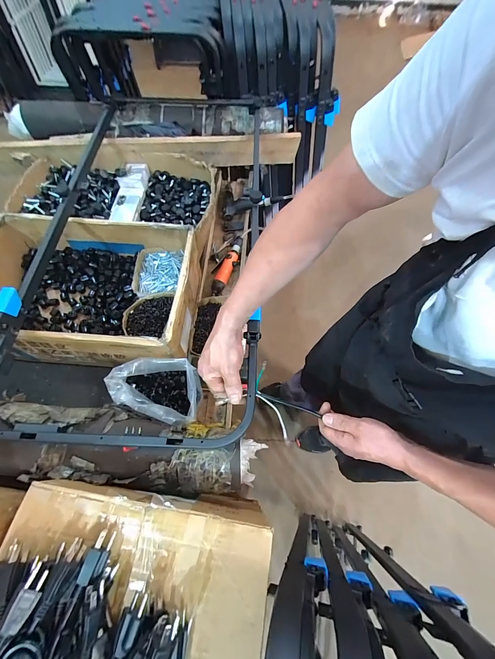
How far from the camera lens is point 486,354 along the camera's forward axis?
0.274 m

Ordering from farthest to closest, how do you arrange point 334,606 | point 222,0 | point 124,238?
point 222,0, point 124,238, point 334,606

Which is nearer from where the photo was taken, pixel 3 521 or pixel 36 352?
pixel 3 521

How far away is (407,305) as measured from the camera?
0.346 metres

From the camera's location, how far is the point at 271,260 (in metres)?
0.426

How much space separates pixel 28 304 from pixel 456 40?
38.56 inches

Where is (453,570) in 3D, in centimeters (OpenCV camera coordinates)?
(78.3, 91.8, 114.2)

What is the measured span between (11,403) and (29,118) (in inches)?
42.61

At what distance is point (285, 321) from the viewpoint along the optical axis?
1767mm

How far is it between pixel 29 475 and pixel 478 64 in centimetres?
71.7

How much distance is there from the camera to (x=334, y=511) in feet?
3.953

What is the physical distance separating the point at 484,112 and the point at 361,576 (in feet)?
1.922

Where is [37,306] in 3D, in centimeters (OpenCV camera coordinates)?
(-59.4, -6.8, 79.2)

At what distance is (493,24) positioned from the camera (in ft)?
0.592

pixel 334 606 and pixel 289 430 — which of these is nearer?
pixel 334 606

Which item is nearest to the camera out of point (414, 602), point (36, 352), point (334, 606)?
point (334, 606)

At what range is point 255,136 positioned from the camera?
95.0cm

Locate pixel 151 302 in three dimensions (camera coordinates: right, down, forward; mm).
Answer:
(-254, -73, 746)

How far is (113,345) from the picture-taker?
59.0cm

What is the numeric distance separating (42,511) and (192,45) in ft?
4.252

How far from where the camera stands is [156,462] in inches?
18.79

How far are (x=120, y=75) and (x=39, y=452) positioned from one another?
1.577m

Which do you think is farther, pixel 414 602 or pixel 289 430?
pixel 289 430
